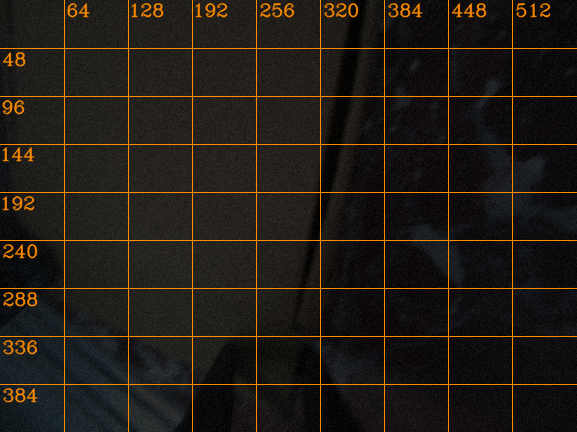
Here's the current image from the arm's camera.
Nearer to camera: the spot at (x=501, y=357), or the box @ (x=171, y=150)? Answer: The box @ (x=171, y=150) is the nearer one.
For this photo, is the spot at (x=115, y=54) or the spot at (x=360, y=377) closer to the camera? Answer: The spot at (x=115, y=54) is the nearer one.
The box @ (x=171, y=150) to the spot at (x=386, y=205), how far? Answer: Best guess: 9.1 centimetres.
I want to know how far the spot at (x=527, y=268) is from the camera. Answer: Approximately 10.1 centimetres.
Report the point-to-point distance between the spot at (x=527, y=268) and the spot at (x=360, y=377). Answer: Somewhere around 8.1 centimetres.
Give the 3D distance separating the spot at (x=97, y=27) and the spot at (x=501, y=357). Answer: Somewhere around 19.8 centimetres.
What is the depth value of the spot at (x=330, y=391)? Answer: Maybe 7.1 centimetres.
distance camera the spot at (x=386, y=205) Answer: It's 11.1 centimetres away.
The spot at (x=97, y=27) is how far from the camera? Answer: I'd estimate 8.5 centimetres.
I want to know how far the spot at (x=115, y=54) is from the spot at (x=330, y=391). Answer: 12.8 centimetres or so.
